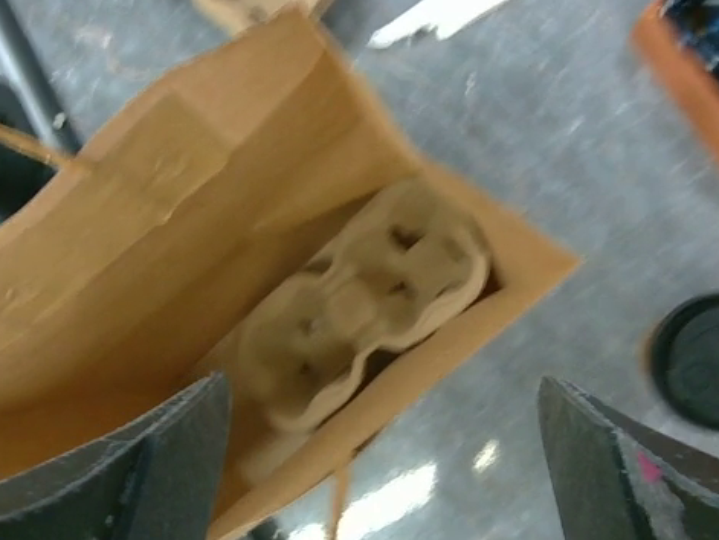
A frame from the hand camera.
Can you tell how far the spot at pixel x=574, y=348 is from the camera? In m, please. Roughly is fine.
Answer: 0.46 meters
Find the depth of the spot at pixel x=243, y=336. In m, please. Roughly is fine.
Answer: 0.46 meters
Report the depth value at the spot at pixel x=455, y=305. In m, please. Roughly is fine.
Answer: 0.38 meters
I want to know how far the spot at pixel x=51, y=369 is from the camera. In m, please. Roughly is fine.
Answer: 0.31 meters
how far past the spot at pixel x=58, y=484 is the spot at pixel x=14, y=99, depth-wise
In m, please. Roughly is fine.
Answer: 0.48 meters
Can you tell how far the spot at pixel x=670, y=93 is from the camera? In m, please. Roughly is fine.
Answer: 0.46 meters
Measure the straight-line distance from the spot at pixel x=14, y=99 to the spot at pixel x=243, y=336. In m, please. Roughly is fine.
Answer: 0.32 meters
